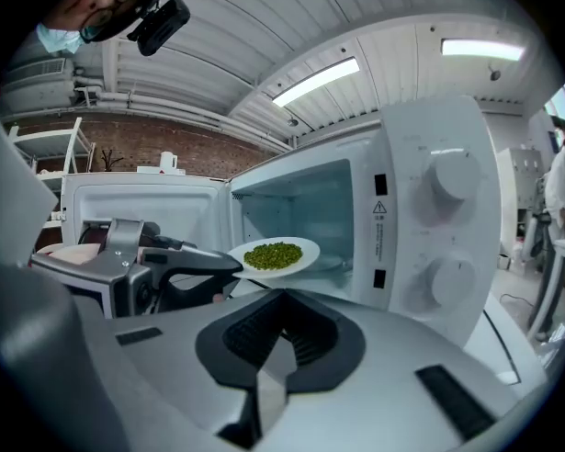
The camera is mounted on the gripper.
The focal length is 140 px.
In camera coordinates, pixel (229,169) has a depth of two hundred sixteen centimetres.
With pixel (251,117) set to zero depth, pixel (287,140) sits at eighty-seven centimetres.
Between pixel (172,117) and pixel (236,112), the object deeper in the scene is pixel (236,112).
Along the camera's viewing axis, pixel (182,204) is twenty-four centimetres out.
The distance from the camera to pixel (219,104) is one hundred sixty centimetres.
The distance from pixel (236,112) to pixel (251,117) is forty-one centimetres.
